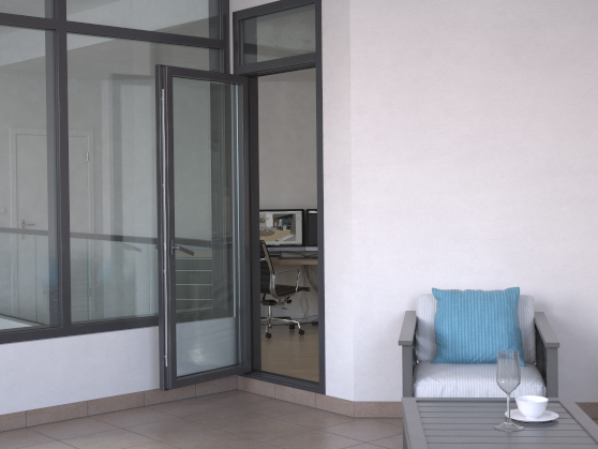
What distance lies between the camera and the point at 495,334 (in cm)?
513

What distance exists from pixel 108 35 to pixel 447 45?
2099 mm

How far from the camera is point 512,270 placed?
5623mm

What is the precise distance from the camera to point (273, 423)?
559 cm

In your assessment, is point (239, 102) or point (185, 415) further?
point (239, 102)

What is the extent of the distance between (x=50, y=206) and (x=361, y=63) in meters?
2.05

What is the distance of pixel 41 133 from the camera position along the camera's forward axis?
5.66 metres

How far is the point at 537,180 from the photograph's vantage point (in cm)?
560

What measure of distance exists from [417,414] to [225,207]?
2875 mm

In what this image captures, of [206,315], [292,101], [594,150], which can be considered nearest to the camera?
[594,150]

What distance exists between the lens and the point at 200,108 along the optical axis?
241 inches

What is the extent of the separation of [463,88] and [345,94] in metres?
0.70

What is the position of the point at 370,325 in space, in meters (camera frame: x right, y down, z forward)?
(0.43, 0.60, 5.69)

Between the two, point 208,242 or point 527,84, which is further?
point 208,242

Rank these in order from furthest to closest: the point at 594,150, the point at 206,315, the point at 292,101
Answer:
the point at 292,101
the point at 206,315
the point at 594,150

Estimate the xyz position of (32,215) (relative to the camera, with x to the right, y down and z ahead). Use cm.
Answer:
(-158, -5, 564)

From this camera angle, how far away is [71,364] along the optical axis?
5.75 m

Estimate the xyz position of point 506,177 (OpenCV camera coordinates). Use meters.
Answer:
(1.22, -0.28, 5.61)

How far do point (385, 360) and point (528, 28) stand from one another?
214 centimetres

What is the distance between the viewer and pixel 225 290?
6333 mm

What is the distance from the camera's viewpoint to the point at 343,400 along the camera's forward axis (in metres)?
5.78

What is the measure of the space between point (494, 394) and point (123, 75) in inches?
119

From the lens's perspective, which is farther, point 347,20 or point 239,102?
point 239,102
